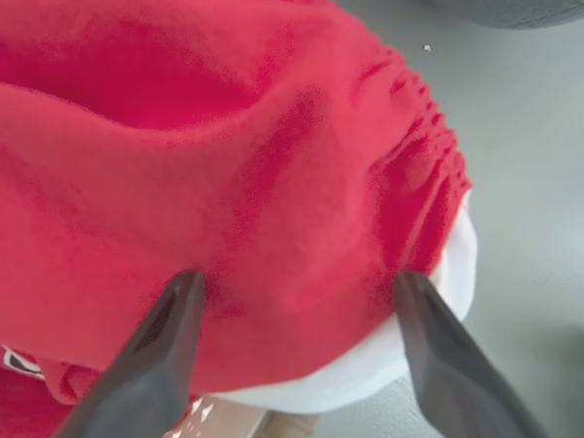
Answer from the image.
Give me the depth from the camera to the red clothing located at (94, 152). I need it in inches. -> roughly 4.0 inches
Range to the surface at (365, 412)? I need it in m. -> roughly 0.304 metres
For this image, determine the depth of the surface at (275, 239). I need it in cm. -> roughly 10.2 centimetres
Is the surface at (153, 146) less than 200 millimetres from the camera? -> yes
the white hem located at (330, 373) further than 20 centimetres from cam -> no
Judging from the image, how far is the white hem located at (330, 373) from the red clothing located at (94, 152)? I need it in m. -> roughly 0.072 metres
